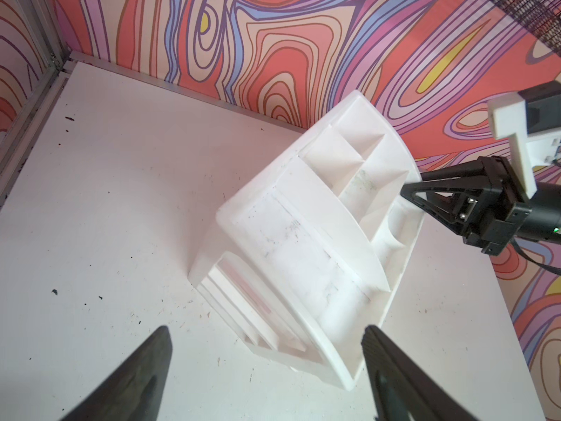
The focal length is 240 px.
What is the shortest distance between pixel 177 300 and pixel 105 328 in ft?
0.31

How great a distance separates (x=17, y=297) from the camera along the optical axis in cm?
28.0

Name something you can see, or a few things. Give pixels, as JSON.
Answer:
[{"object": "reddish tinge", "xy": [254, 297]}]

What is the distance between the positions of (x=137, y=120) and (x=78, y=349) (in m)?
0.36

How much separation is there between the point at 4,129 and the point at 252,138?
0.43m

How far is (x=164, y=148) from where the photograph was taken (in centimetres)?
43.3

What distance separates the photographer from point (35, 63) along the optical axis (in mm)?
403

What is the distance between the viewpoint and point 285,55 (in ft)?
1.57

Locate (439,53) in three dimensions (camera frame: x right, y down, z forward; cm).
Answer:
(31.6, -29.4, 48.4)

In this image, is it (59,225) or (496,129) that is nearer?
(496,129)

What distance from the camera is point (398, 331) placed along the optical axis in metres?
0.51

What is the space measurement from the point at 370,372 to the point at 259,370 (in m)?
0.34

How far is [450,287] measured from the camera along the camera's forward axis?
0.62 metres

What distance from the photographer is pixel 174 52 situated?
0.46 meters

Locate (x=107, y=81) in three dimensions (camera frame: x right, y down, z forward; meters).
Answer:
(-0.337, -0.234, 0.432)

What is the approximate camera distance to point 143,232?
0.37m

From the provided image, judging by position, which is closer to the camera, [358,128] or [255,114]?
[358,128]

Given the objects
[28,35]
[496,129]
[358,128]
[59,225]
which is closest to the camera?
[496,129]
